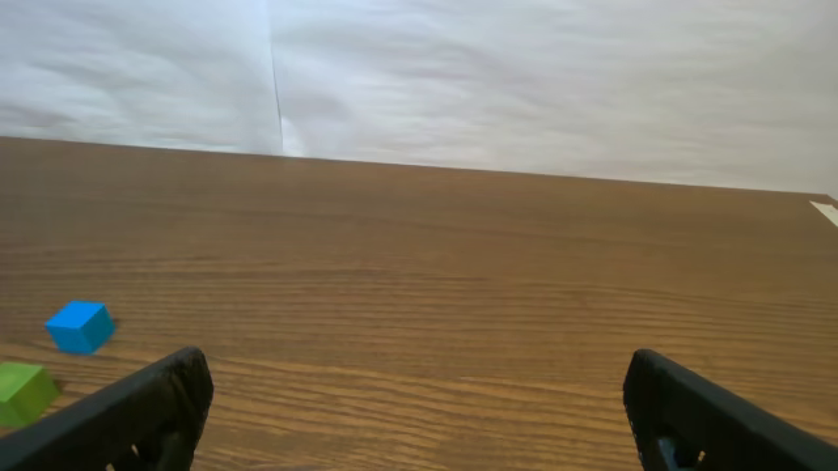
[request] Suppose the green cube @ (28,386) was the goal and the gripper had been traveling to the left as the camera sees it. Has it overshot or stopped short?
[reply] Stopped short.
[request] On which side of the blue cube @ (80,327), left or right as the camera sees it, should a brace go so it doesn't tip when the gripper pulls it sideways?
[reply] Right.
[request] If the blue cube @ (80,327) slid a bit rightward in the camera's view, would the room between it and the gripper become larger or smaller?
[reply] Smaller.
